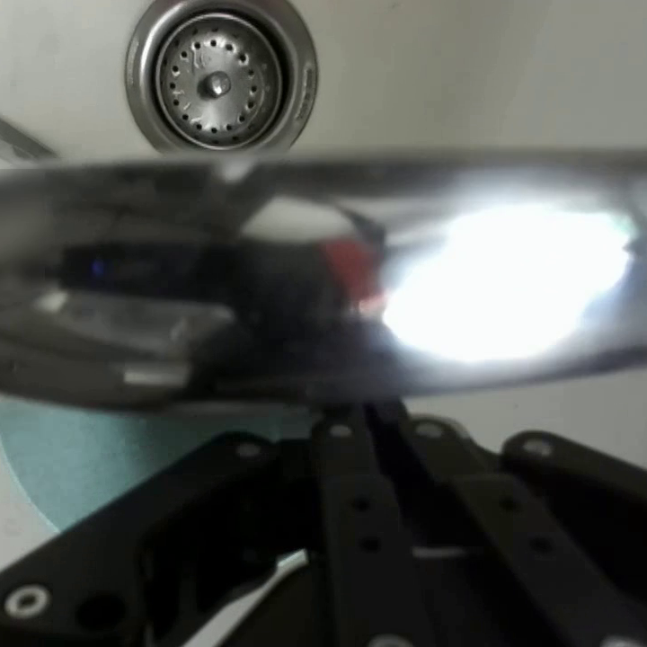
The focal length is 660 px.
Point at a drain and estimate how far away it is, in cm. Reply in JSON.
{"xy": [223, 59], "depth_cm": 40.7}
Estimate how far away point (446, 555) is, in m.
0.097
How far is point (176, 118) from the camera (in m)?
0.410
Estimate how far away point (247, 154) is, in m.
0.414
